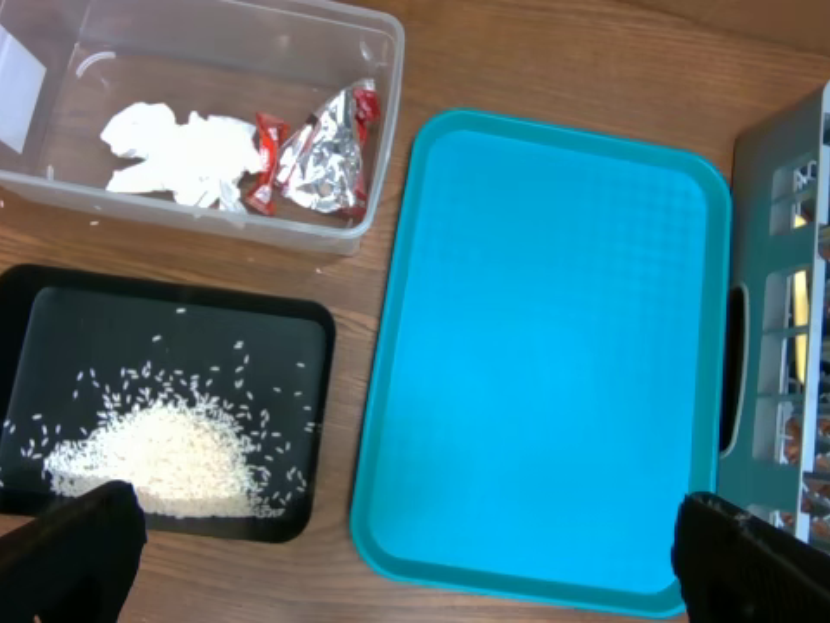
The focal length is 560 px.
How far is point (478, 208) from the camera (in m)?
0.520
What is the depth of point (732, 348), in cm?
50.5
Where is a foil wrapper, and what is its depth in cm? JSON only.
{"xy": [319, 160], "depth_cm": 48.7}
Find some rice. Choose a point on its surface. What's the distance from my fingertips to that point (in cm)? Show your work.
Where the fingertips would meet: pixel (404, 512), depth ~ 9.5 cm
Rice: pixel (168, 457), depth ~ 45.9 cm
Ahead = object depth - fingertip depth = 45.9 - 9.5 = 36.4 cm
Right of the fingertips ~ -19.7 cm
Down from the fingertips ~ 8.5 cm
Total distance = sqrt(ahead**2 + right**2 + down**2) = sqrt(36.4**2 + (-19.7)**2 + 8.5**2) = 42.3 cm
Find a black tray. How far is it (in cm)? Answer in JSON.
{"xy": [272, 348], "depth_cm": 48.2}
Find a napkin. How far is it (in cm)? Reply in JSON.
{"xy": [185, 153], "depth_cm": 47.8}
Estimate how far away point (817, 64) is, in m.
0.583
